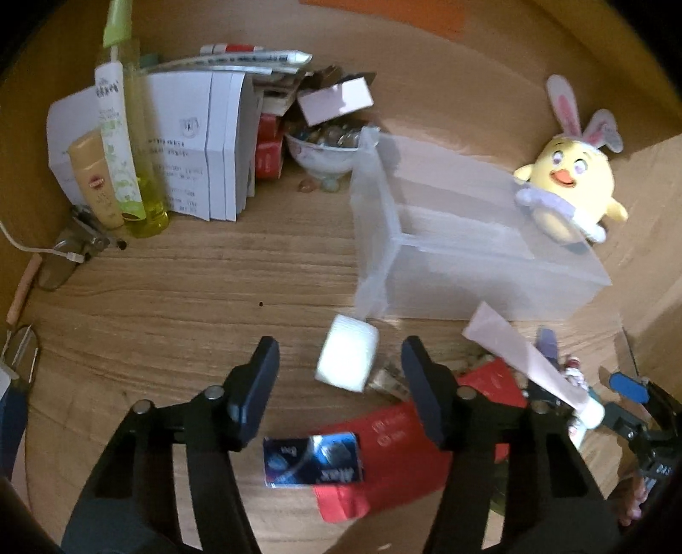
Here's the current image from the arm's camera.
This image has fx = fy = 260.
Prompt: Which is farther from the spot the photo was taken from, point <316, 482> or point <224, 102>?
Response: point <224, 102>

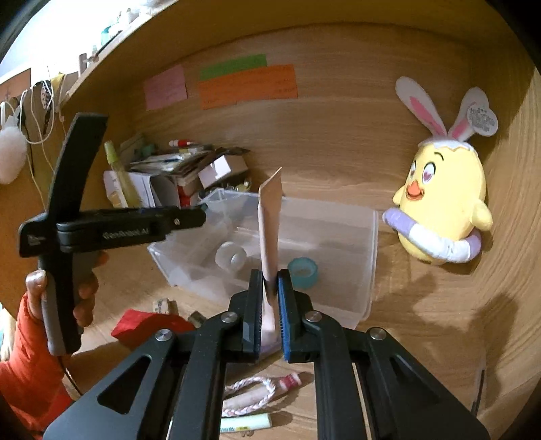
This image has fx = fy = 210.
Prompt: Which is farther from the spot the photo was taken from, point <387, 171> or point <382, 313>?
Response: point <387, 171>

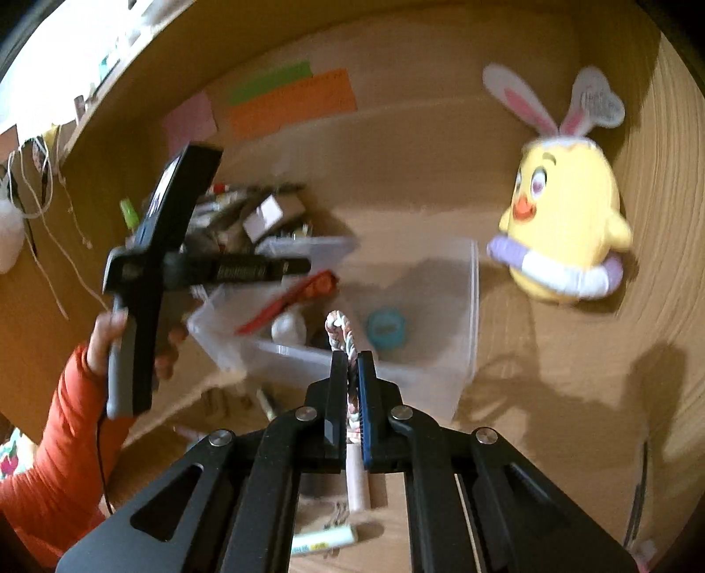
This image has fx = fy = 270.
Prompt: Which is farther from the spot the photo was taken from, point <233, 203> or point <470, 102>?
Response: point <233, 203>

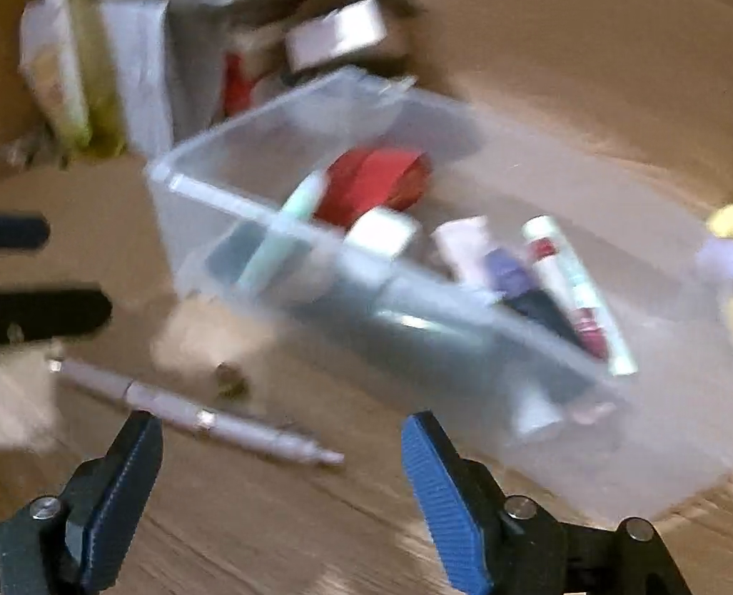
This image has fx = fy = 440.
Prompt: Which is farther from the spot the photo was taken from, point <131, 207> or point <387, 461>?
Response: point <131, 207>

